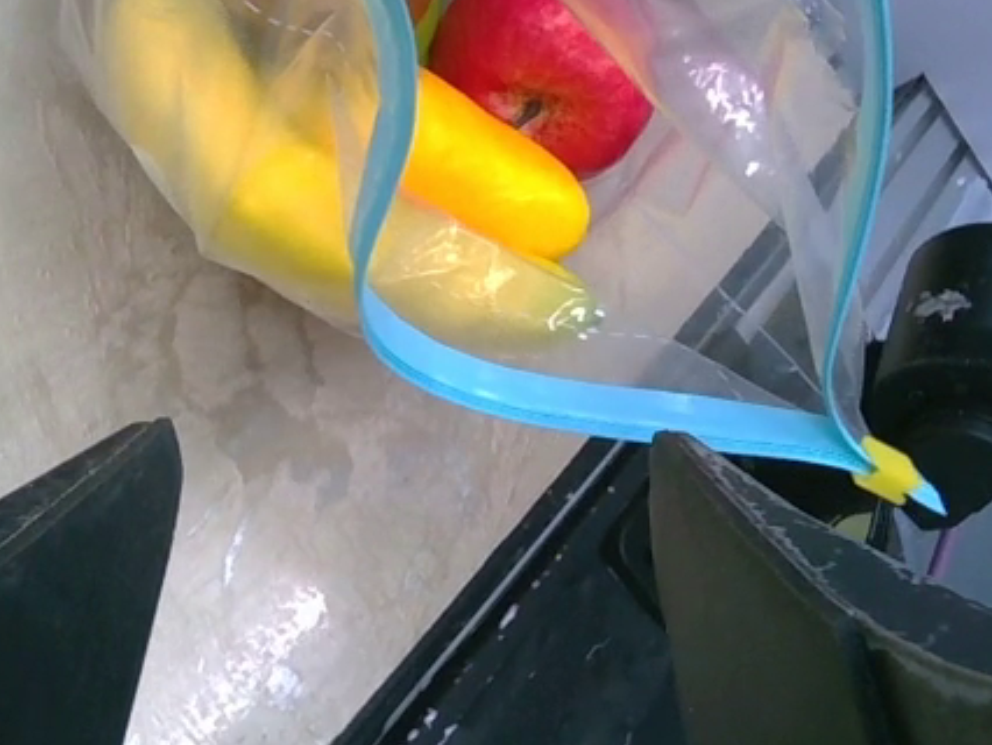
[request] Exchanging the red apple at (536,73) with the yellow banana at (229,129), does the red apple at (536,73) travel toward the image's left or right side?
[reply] Left
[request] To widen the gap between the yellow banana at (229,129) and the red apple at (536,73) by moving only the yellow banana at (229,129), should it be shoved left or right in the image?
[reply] Left
